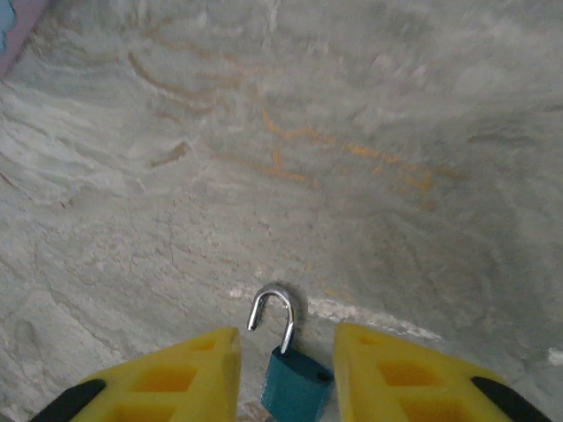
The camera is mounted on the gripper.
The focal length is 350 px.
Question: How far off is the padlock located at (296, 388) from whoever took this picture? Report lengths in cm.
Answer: 12.6 centimeters

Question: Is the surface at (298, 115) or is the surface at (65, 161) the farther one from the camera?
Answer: the surface at (65, 161)

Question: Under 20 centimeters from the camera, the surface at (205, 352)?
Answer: yes

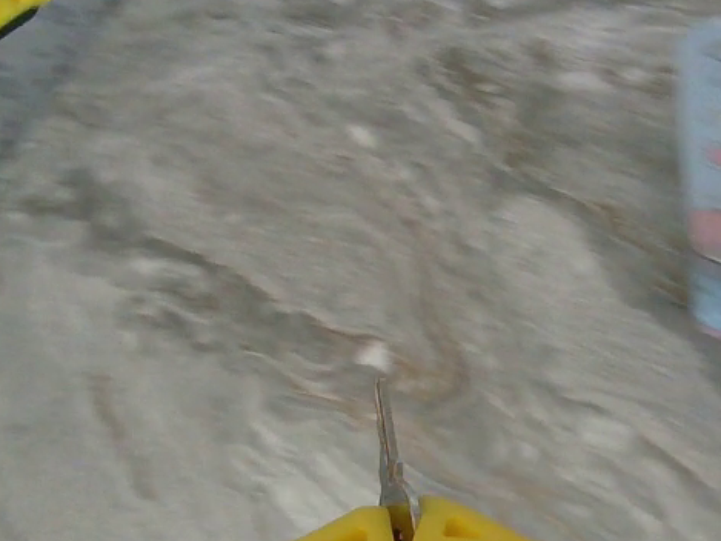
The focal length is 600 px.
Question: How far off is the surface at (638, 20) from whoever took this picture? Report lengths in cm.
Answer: 38.9 centimeters

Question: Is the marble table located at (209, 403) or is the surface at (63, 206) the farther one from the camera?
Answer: the surface at (63, 206)

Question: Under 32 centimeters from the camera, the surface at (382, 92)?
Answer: no

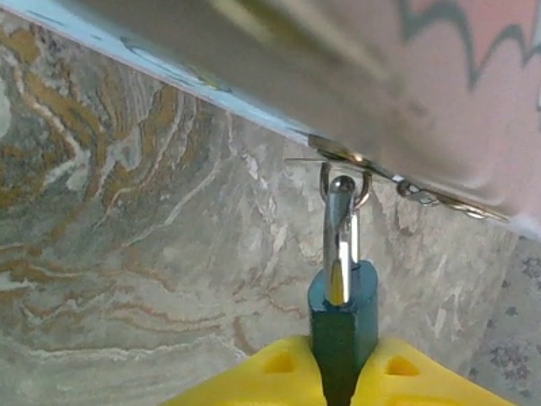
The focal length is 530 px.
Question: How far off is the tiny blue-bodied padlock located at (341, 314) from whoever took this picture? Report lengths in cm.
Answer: 7.8 centimeters

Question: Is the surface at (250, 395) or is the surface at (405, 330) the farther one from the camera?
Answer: the surface at (405, 330)

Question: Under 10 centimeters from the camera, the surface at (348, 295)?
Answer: yes

